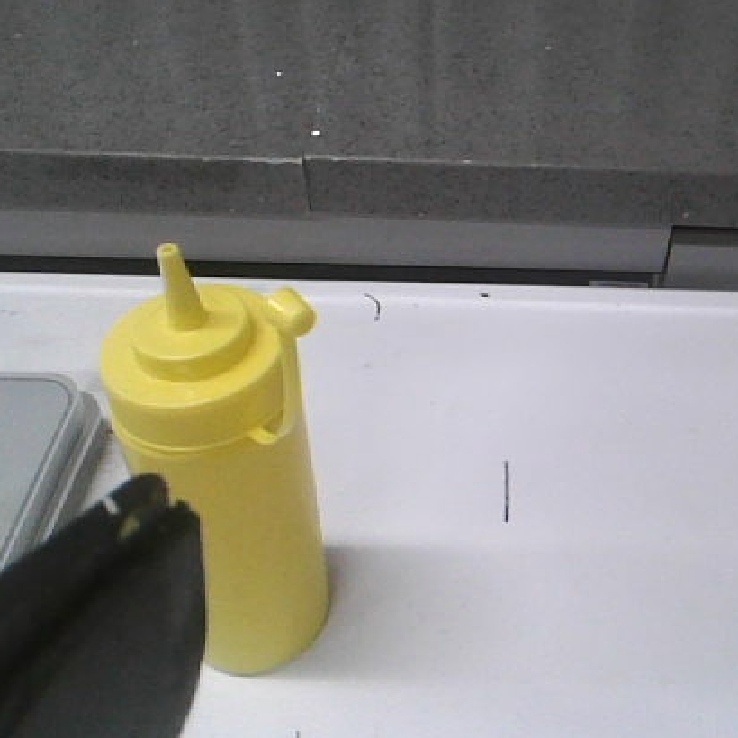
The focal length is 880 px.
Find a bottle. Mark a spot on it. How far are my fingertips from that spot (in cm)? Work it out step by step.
Where the fingertips would meet: pixel (490, 532), depth ~ 11.7 cm
Bottle: pixel (198, 364), depth ~ 27.3 cm
Forward = object depth - fingertip depth = 27.3 - 11.7 = 15.6 cm
Right of the fingertips ~ -8.6 cm
Down from the fingertips ~ -0.9 cm
Total distance = sqrt(forward**2 + right**2 + down**2) = sqrt(15.6**2 + (-8.6)**2 + (-0.9)**2) = 17.8 cm
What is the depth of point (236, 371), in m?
0.279
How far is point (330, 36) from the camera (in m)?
0.643
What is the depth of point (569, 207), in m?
0.527
